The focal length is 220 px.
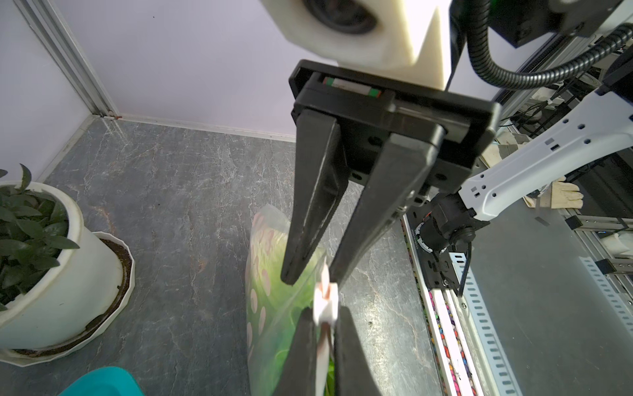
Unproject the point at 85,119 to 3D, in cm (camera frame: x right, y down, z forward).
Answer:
(-53.0, -15.9, 50.2)

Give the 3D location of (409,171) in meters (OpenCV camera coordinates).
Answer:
(0.037, -0.009, 0.090)

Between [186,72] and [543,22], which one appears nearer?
[543,22]

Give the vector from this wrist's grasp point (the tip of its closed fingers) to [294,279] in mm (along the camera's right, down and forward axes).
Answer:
(-13, -8, 25)

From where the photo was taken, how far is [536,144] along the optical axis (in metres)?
0.303

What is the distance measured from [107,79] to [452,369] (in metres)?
0.874

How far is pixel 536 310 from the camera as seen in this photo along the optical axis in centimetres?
46.0

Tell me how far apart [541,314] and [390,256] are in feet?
1.086

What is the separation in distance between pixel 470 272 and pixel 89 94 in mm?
921

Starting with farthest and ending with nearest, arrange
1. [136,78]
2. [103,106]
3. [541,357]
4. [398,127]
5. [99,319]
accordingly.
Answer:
[103,106]
[136,78]
[541,357]
[99,319]
[398,127]

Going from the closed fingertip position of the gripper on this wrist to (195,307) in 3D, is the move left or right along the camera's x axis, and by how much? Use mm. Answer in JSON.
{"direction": "left", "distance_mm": 193}

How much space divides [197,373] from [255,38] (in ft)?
1.776

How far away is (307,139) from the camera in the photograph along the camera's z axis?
0.106m

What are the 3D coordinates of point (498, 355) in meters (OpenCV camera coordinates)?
(0.322, 0.271, 0.399)

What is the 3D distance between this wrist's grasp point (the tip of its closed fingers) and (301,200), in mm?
51

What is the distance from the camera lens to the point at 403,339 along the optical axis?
38.2 cm

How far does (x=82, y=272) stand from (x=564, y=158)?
596 mm

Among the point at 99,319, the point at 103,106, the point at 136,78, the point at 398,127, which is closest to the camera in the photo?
the point at 398,127

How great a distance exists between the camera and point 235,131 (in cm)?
56.8

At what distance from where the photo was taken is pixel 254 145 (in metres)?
0.555

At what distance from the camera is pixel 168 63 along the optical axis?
1.548 ft

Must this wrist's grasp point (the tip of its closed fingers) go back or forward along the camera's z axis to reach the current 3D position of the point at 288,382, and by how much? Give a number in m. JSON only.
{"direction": "back", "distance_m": 0.036}

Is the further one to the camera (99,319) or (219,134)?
(219,134)

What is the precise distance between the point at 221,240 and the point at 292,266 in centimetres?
34.0

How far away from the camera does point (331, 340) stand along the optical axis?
80 mm

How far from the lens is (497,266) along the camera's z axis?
1.639ft

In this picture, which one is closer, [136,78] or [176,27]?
[176,27]
